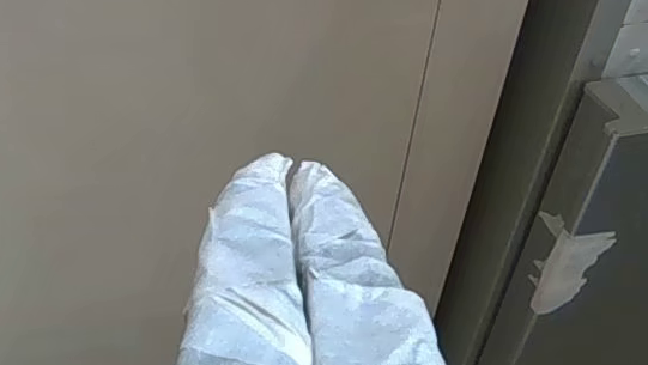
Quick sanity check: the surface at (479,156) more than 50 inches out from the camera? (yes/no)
No
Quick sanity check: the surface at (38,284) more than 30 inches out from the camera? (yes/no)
No
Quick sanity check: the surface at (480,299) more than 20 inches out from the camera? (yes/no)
Yes
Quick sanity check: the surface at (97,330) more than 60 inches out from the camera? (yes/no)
No
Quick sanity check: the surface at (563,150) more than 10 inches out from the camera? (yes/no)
Yes
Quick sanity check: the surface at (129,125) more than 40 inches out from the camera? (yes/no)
No
